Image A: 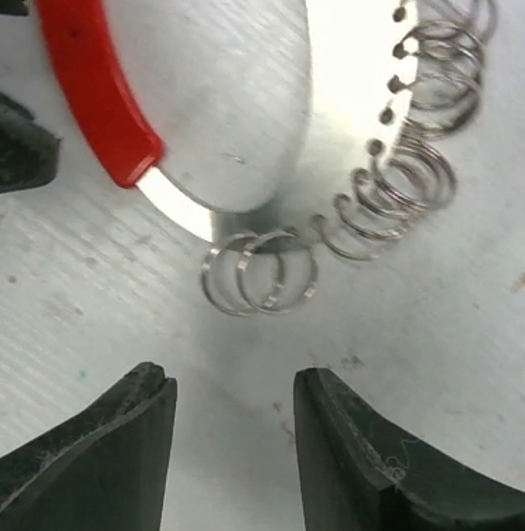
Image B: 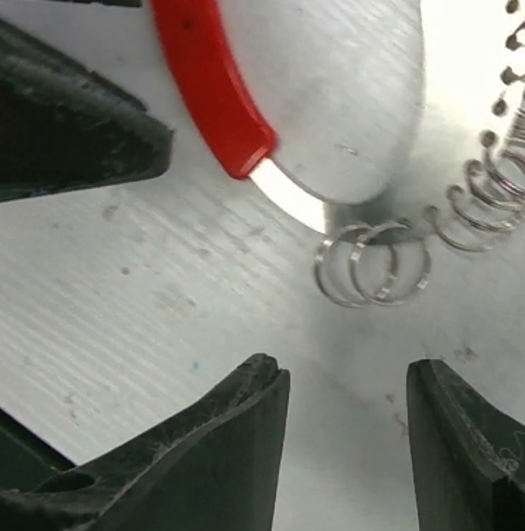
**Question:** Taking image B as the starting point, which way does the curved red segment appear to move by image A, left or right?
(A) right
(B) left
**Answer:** (B)

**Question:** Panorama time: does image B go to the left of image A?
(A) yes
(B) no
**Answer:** (A)

